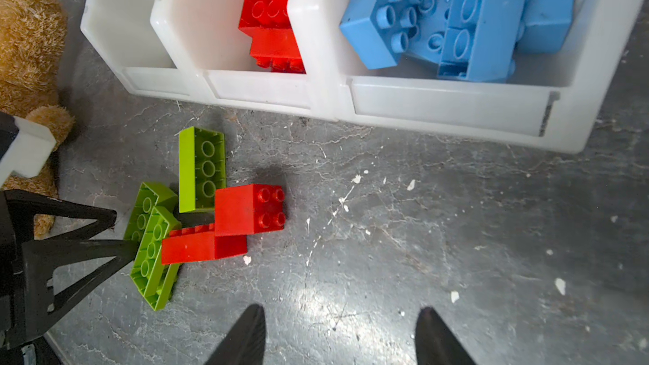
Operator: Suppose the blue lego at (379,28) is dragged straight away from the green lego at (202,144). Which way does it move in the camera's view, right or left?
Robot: right
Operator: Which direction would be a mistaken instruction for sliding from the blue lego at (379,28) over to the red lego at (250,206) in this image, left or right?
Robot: right
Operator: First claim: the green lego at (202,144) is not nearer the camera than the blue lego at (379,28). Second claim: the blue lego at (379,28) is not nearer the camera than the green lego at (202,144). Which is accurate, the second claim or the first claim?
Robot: the first claim
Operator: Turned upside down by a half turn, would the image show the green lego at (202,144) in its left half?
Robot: no
